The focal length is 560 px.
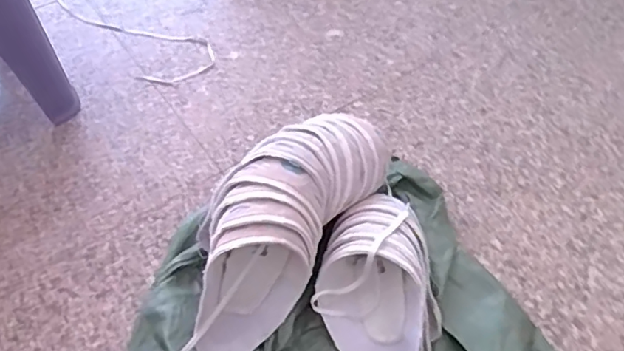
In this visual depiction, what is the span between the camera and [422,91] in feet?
3.844

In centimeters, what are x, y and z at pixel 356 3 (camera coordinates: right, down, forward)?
(10.3, -40.3, 131.3)

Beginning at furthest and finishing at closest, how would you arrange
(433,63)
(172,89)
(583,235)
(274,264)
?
1. (433,63)
2. (172,89)
3. (583,235)
4. (274,264)

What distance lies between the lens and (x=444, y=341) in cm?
86.4

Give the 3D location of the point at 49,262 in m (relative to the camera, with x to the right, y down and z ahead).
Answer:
(-0.412, 0.137, 0.864)

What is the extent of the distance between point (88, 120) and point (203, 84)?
0.762 ft

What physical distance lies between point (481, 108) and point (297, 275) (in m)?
0.579

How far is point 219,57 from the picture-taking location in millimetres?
1170

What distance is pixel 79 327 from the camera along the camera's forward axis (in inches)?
32.19

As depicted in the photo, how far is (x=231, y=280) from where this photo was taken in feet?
2.572

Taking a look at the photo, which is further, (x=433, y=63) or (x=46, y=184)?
(x=433, y=63)

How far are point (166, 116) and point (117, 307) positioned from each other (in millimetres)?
382

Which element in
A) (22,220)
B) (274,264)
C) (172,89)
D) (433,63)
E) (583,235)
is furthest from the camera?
(433,63)

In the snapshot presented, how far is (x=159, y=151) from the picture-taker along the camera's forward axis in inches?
39.96

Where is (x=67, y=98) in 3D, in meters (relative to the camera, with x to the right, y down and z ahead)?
(-0.450, -0.141, 1.004)

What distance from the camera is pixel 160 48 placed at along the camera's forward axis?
3.743 ft

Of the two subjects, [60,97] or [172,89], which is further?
[172,89]

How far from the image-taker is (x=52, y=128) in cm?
100.0

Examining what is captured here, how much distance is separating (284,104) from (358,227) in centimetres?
37.7

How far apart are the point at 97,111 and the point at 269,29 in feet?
1.390

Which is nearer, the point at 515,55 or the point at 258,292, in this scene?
the point at 258,292

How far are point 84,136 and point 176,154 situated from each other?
0.556ft

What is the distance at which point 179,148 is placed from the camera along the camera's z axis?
3.354ft
